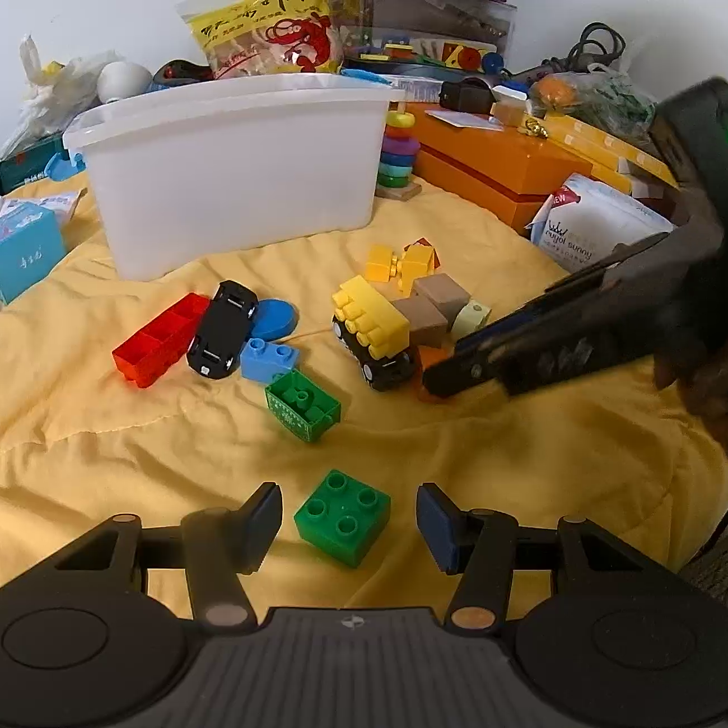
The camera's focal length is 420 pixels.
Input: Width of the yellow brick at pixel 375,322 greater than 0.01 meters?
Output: Yes
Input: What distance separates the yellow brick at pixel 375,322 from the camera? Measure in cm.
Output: Roughly 22.3 centimeters from the viewpoint.
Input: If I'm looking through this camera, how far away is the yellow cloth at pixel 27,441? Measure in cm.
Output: I'd estimate 18.9 centimeters.
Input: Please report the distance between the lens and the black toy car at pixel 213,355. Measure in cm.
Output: The black toy car at pixel 213,355 sits about 22.9 centimeters away.
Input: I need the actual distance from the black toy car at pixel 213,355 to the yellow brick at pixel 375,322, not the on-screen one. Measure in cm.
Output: Just about 9.3 centimeters.
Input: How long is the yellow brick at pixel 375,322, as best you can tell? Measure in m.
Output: close to 0.052 meters
